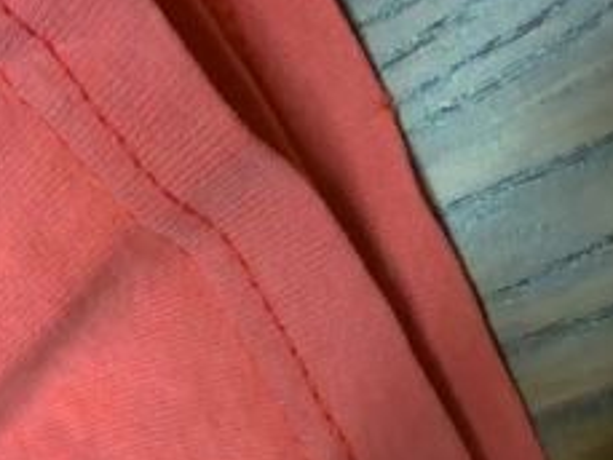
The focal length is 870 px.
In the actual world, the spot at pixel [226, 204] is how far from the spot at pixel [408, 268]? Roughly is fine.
1 inch.
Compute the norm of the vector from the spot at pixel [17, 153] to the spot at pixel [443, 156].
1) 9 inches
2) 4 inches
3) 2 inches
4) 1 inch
3
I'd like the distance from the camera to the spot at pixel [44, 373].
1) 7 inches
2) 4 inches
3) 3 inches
2
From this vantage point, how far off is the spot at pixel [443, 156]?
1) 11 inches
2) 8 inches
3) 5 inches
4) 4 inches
4
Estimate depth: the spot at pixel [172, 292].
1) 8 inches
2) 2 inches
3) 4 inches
3
